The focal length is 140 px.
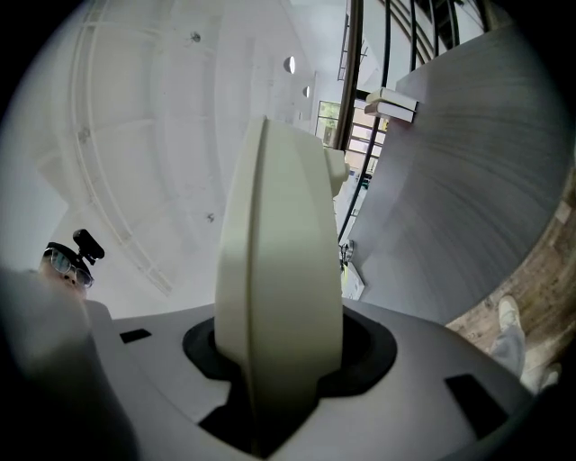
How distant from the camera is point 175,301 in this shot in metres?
2.074

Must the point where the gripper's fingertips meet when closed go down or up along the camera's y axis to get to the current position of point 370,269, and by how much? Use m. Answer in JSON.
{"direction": "down", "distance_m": 0.141}

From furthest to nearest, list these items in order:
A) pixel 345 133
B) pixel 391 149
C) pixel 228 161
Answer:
1. pixel 228 161
2. pixel 345 133
3. pixel 391 149

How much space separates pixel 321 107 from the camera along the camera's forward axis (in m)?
5.929

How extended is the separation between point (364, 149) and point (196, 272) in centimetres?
997.6

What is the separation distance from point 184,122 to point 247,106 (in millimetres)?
2436

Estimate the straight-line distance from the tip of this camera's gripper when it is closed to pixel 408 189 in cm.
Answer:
57.5

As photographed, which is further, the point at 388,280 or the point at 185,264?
the point at 185,264

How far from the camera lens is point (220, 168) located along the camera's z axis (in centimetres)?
339.3

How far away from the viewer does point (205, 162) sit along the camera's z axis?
2.833 metres

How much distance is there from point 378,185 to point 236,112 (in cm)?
451.3

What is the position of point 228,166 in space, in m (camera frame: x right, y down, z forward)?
(-1.852, -1.911, 3.685)

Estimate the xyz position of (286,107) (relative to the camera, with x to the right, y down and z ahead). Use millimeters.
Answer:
(-143, -6037, 5405)

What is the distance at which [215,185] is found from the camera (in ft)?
11.187

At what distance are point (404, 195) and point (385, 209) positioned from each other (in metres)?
0.144

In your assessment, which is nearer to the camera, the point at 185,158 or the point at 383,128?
the point at 185,158

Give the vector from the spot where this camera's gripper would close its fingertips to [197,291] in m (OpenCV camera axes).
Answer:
(-2.049, 1.332, 2.441)

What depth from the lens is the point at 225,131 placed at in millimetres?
3069

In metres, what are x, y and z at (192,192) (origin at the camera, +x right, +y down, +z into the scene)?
(-2.214, -0.845, 2.651)

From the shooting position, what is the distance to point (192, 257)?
9.265 ft

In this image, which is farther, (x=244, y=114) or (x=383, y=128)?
(x=383, y=128)

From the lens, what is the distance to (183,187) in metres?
2.357

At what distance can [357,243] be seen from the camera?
843mm

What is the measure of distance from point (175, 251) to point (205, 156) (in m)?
2.318

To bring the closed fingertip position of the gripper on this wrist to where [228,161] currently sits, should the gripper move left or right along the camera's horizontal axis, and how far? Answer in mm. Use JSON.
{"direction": "left", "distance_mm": 1831}

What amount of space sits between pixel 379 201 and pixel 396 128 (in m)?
0.391

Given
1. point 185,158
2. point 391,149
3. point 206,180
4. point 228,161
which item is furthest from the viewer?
point 228,161
